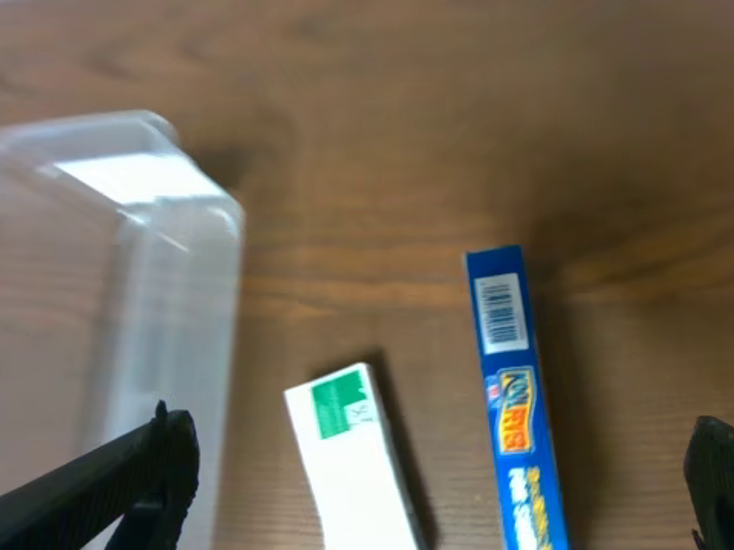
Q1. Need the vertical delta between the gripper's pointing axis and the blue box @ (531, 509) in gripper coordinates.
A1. Move 89 mm down.

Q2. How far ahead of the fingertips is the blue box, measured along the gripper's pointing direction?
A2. Estimated 63 mm.

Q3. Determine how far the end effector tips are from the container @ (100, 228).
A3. 408 mm.

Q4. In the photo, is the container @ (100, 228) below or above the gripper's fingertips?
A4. The container @ (100, 228) appears above the gripper's fingertips in the photo.

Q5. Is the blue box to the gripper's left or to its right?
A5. That's right.

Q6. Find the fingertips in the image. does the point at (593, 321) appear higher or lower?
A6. The point at (593, 321) is higher in the image.

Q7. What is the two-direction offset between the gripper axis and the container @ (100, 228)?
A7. Shift 273 mm left and 59 mm down.

